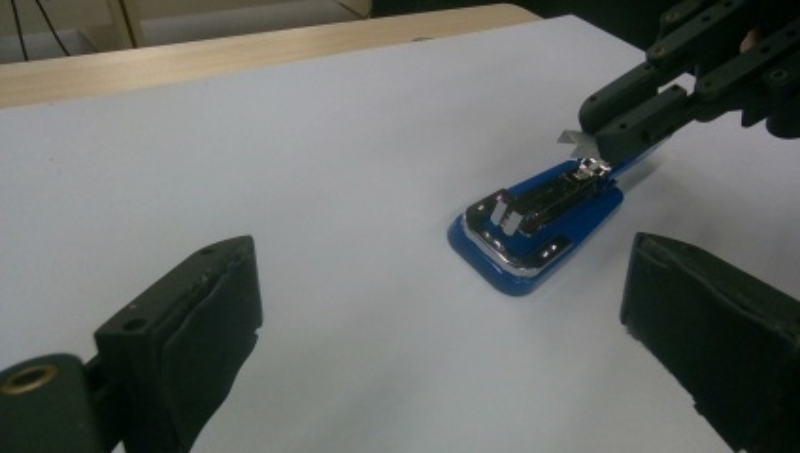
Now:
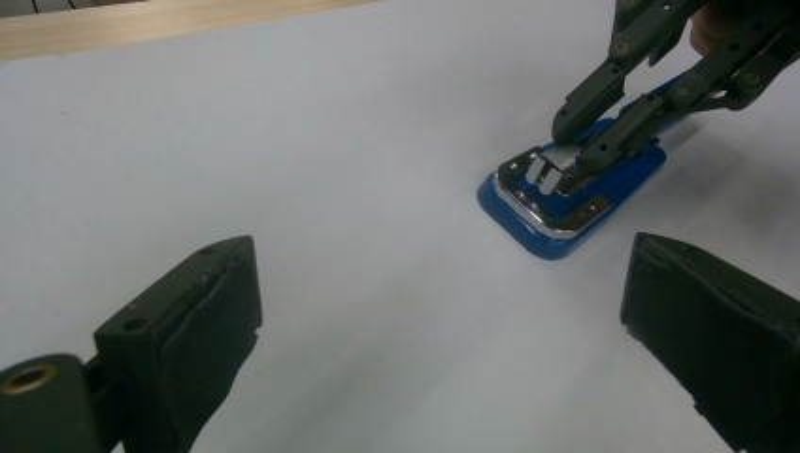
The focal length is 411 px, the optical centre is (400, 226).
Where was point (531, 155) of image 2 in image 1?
[497, 197]
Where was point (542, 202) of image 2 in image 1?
[506, 243]
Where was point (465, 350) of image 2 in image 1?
[434, 384]
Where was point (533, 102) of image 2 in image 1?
[501, 146]
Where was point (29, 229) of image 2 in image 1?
[12, 272]
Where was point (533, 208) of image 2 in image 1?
[498, 248]
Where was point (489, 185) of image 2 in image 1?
[458, 226]
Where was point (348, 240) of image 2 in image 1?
[324, 280]
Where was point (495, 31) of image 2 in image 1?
[466, 79]
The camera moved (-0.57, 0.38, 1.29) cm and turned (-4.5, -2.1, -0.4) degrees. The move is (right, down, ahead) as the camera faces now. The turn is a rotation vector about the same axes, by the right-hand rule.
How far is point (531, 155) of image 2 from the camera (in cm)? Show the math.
Match in image 1: (497, 197)
Lens distortion: small
Corrected for the turn = (497, 197) rotated by (4.5, 2.1, 0.4) degrees = (514, 165)
Disparity in x = 514 - 531 = -17 px
Pixels from centre = 514 - 400 = 114 px
Depth = (focal length * move right - pixels from centre * move ahead) / disparity = (411 * (-0.57) - 114 * 1.29) / (-17) = (-234.27 - 147.06) / (-17) = -381.33 / (-17) = 22.4 cm
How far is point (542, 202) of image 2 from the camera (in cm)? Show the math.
Match in image 1: (506, 243)
Lens distortion: small
Corrected for the turn = (506, 243) rotated by (4.5, 2.1, 0.4) degrees = (522, 212)
Disparity in x = 522 - 542 = -20 px
Pixels from centre = 522 - 400 = 122 px
Depth = (focal length * move right - pixels from centre * move ahead) / disparity = (411 * (-0.57) - 122 * 1.29) / (-20) = (-234.27 - 157.38) / (-20) = -391.65 / (-20) = 19.6 cm
